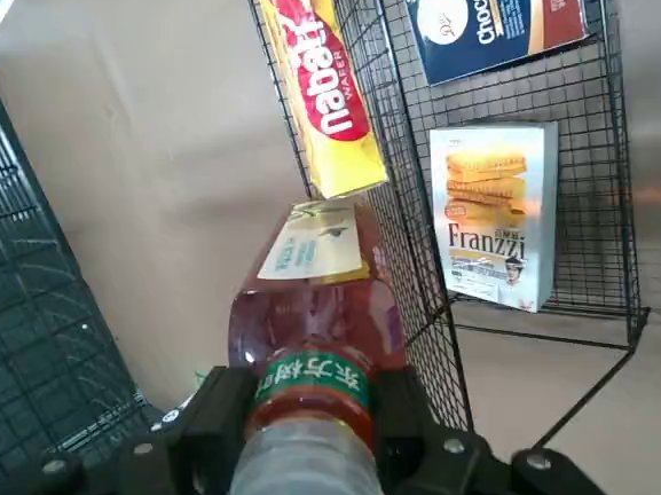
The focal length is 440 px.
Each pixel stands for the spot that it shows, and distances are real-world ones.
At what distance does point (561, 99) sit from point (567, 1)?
0.090 metres

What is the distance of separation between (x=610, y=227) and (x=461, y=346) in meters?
0.219

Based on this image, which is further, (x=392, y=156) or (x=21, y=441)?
(x=21, y=441)

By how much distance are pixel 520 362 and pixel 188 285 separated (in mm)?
713

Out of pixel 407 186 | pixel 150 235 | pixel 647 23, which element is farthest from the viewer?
pixel 150 235

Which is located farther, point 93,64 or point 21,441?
point 21,441

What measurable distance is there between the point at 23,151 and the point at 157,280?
2.342ft

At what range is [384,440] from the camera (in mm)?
106

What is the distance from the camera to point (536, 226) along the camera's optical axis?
0.347m

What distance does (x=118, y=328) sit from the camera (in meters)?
1.473

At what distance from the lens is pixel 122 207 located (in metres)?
1.043

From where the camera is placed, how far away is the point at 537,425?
48.4 cm

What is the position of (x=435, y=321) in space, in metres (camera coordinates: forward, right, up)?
(0.500, 0.120, -0.084)

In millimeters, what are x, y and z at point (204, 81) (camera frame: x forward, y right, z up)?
(648, -183, 242)

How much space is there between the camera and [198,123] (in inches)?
27.51

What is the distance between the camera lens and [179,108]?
0.719m

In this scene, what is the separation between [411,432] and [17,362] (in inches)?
65.55

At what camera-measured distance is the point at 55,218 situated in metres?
1.441

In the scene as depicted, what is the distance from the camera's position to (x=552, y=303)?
1.362ft

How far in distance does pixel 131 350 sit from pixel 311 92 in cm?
147.1

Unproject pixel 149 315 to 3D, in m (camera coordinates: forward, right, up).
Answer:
(1.219, -0.493, -0.186)

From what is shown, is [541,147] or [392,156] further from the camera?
[392,156]

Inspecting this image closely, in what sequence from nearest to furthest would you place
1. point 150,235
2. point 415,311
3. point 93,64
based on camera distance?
point 415,311 < point 93,64 < point 150,235
